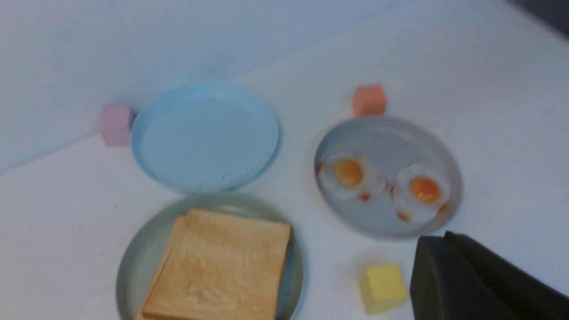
Determine the physical width of the fried egg seen at (346, 174). Measure in millimetres. A rough figure will do. Answer in a sentence. -> For the fried egg seen at (346, 174), the width is 76 millimeters.
Give an estimate of the distance between the fried egg seen at (346, 174) and the slice seen at (218, 282). Measure in millimetres. A rough figure will do. Answer in a sentence. -> The real-world distance between the fried egg seen at (346, 174) and the slice seen at (218, 282) is approximately 212 millimeters.
